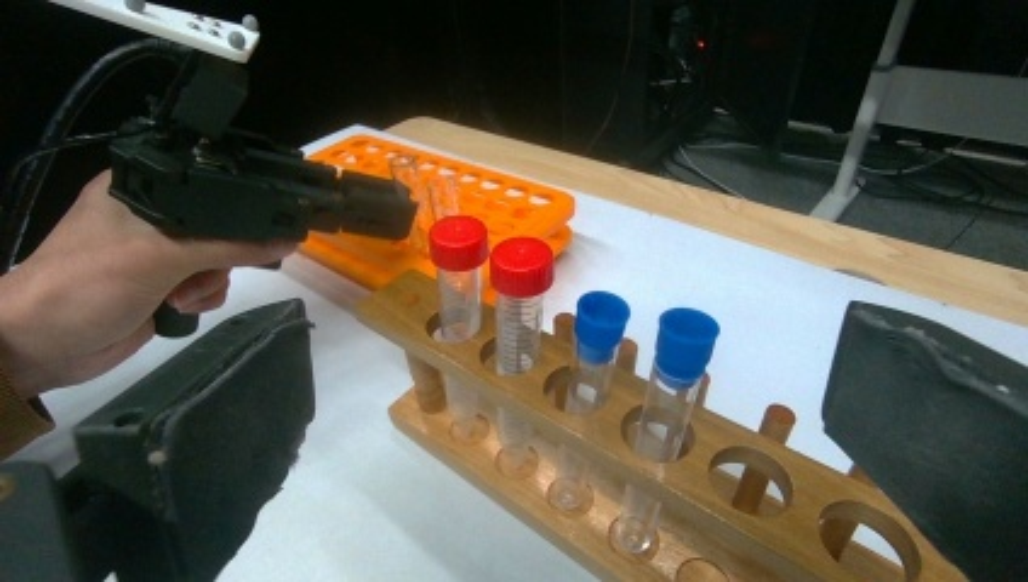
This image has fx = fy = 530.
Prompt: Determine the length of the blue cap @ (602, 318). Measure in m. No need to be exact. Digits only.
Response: 0.02

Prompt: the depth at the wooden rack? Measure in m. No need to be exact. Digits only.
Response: 0.14

